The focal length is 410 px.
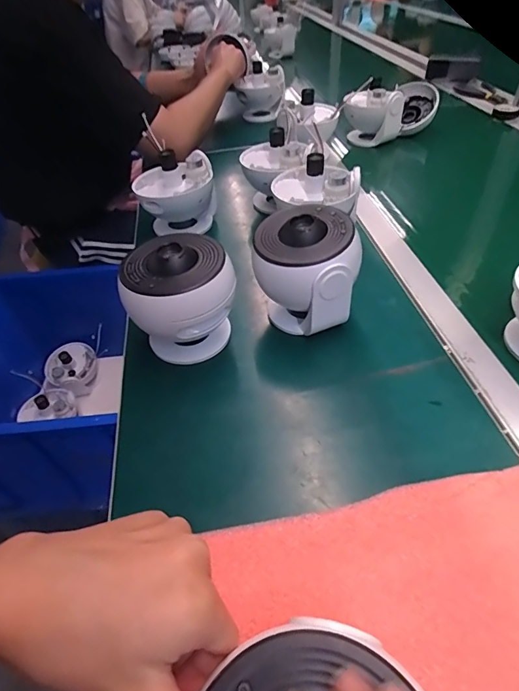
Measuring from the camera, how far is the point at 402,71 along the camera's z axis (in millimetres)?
2045

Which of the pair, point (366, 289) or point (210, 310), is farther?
point (366, 289)

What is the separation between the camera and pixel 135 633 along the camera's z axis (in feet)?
0.53

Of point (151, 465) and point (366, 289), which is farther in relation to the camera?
point (366, 289)

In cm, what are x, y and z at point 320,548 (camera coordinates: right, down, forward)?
(4.5, 14.8, 30.0)

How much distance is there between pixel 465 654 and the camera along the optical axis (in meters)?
0.25

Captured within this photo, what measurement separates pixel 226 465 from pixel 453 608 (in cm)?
19.7

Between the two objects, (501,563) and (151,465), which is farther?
(151,465)

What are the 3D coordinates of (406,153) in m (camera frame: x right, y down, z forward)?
(0.316, -0.415, 0.882)

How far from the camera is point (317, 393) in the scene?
410 mm

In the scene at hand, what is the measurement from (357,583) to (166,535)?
0.16 metres

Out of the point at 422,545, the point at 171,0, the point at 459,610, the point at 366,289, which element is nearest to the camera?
the point at 459,610

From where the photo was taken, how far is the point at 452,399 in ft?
1.29

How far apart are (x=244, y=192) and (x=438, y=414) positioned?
619 mm

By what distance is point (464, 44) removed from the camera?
191.5cm

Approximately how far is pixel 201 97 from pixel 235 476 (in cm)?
80.5

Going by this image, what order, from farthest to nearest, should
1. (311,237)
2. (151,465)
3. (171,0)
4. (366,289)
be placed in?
(171,0), (366,289), (311,237), (151,465)

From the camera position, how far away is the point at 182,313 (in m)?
0.39

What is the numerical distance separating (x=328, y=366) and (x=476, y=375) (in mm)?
147

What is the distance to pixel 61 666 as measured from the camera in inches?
6.06

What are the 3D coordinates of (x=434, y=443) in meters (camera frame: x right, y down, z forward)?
(0.157, 0.088, 0.367)

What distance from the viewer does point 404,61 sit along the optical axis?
2042 millimetres

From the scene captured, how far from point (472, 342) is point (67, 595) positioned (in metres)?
0.43
